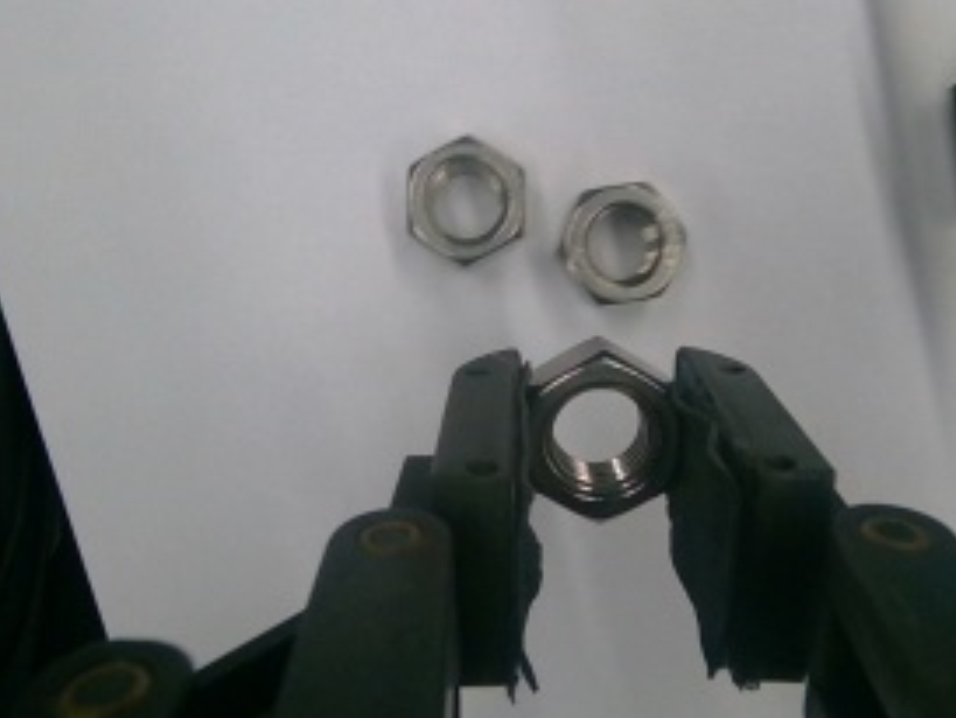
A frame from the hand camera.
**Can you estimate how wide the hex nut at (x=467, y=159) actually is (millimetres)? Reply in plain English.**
Somewhere near 20 millimetres.

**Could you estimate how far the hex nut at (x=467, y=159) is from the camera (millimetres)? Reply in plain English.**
Somewhere near 135 millimetres.

